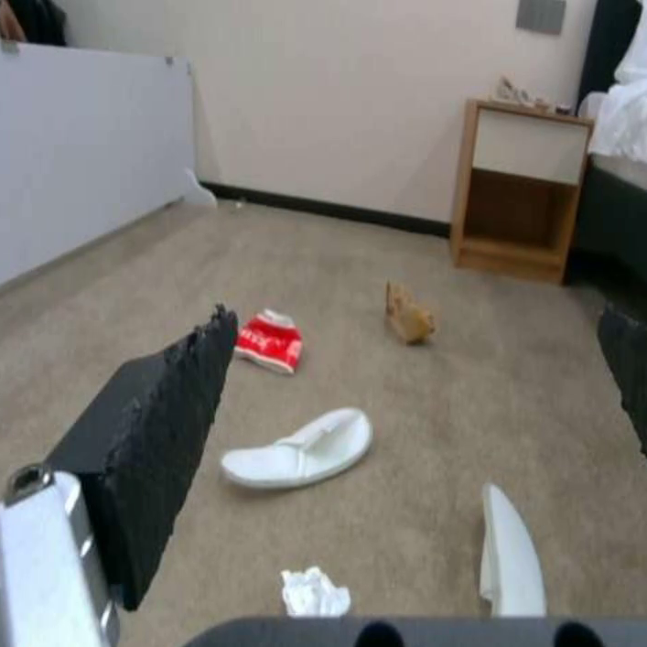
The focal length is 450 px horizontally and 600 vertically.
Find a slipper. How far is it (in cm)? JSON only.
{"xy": [329, 445], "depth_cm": 75.2}
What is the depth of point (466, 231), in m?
1.694
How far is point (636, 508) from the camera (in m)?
0.770
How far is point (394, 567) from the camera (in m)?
0.616
